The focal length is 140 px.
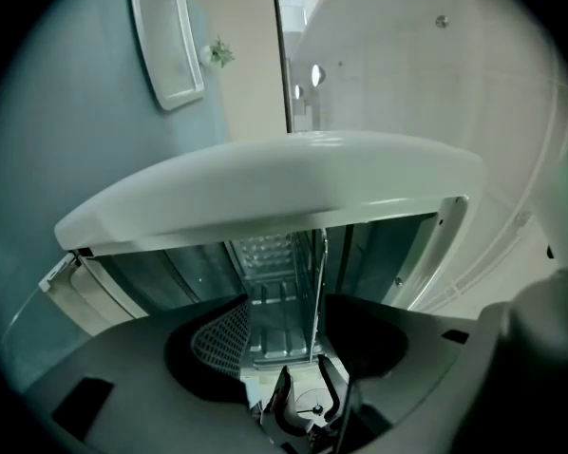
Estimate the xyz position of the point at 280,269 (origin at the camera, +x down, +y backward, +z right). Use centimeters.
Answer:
(12.1, -40.0, -1.0)

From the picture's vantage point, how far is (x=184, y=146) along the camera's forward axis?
22.5 centimetres

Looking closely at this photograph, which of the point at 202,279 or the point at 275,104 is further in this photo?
the point at 275,104

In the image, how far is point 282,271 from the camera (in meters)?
0.402

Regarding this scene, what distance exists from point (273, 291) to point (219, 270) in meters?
0.156

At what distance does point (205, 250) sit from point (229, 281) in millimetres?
110

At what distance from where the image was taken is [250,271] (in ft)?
1.281

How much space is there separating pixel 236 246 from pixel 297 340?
253 millimetres

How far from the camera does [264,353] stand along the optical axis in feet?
0.770

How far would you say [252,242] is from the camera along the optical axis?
1.131 feet

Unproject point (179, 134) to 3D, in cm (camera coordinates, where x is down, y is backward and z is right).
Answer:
(-17.3, -20.7, -19.5)

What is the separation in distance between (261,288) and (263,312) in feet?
0.228

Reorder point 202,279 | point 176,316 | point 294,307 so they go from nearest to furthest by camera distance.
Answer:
1. point 176,316
2. point 202,279
3. point 294,307

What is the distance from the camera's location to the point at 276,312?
31.7 centimetres

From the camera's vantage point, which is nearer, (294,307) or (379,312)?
(379,312)

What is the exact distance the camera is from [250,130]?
50.4cm

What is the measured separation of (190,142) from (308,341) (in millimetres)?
479

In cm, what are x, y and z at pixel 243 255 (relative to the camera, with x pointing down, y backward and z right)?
(7.3, -36.2, -10.5)

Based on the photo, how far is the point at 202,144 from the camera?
11.68 inches

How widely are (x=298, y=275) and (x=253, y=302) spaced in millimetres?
144

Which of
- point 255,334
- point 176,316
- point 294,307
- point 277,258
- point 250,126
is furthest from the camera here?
point 250,126

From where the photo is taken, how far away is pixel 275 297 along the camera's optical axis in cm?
35.0
